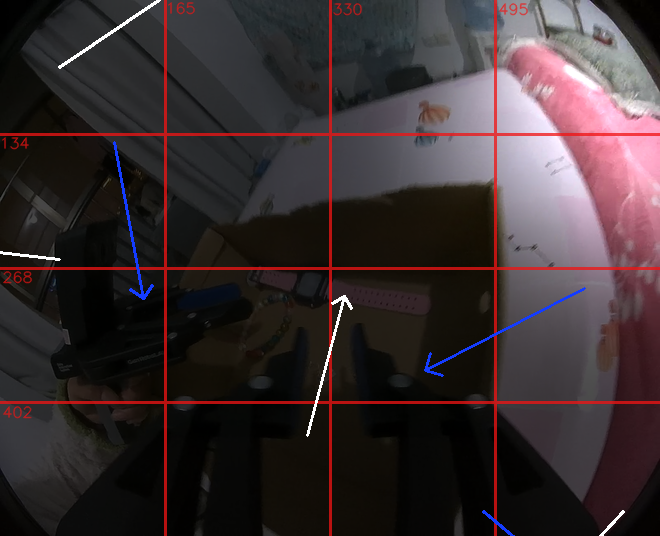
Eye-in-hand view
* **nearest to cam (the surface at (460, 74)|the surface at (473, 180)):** The surface at (473, 180).
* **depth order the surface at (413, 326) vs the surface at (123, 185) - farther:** The surface at (123, 185).
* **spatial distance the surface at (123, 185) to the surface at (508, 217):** 264.8 cm.
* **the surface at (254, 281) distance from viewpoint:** 32.7 cm.
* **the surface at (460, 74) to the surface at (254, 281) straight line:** 187.4 cm.
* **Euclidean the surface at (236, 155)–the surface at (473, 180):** 174.2 cm.
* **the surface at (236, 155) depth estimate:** 160.1 cm.
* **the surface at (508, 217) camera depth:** 20.3 cm.
